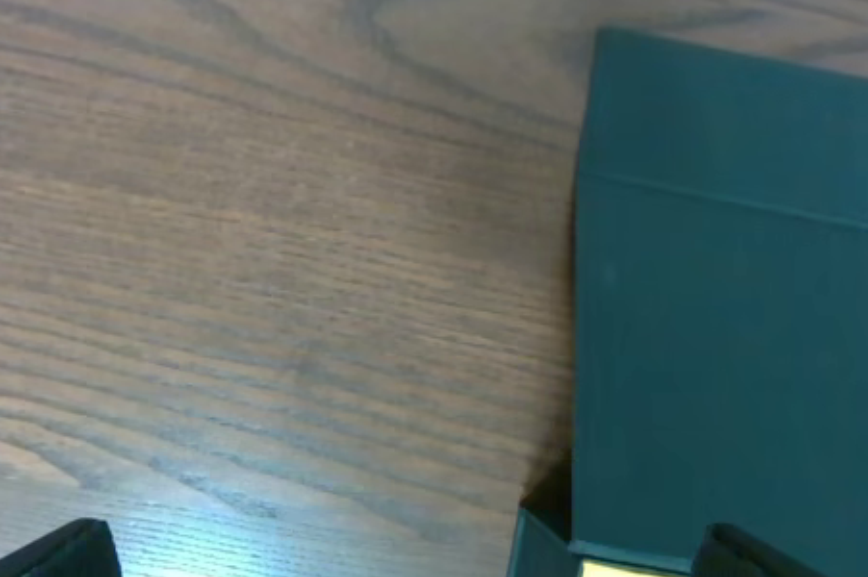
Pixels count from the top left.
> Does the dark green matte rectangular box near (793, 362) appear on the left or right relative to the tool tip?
right
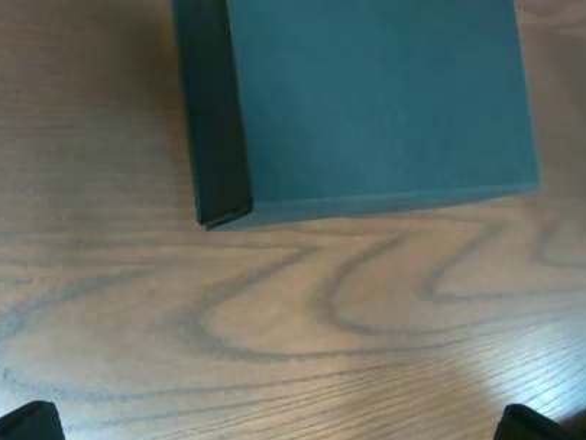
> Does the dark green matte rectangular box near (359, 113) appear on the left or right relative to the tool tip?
right
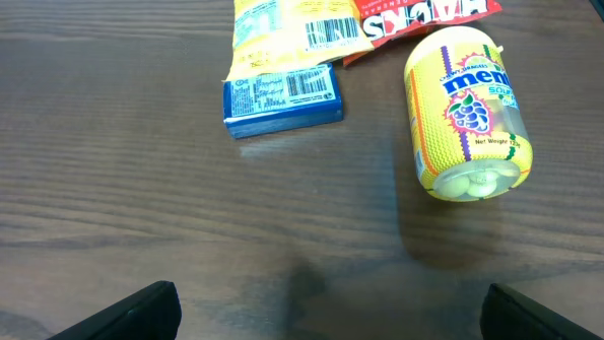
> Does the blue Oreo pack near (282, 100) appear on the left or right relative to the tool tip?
left
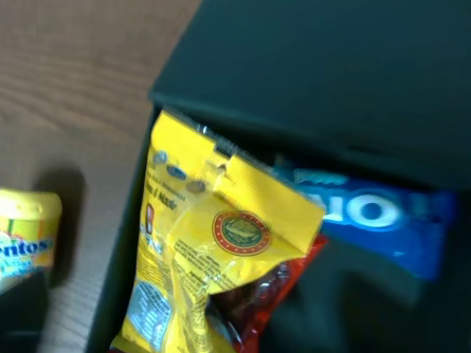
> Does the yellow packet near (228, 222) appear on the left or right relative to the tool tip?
right
